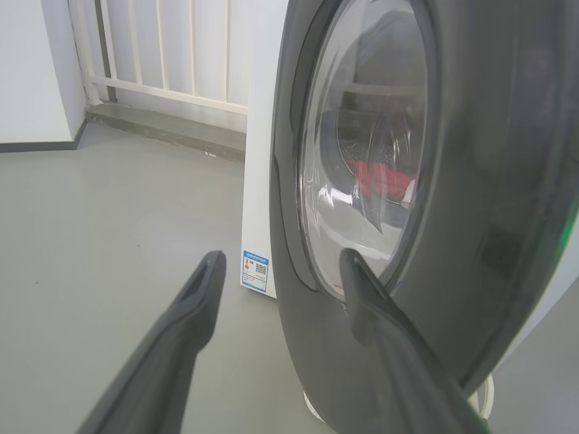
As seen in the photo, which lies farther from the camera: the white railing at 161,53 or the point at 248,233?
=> the white railing at 161,53
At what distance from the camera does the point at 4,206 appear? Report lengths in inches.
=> 38.2 inches
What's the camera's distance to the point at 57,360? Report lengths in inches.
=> 21.5 inches
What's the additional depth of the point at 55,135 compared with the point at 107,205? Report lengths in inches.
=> 8.9 inches
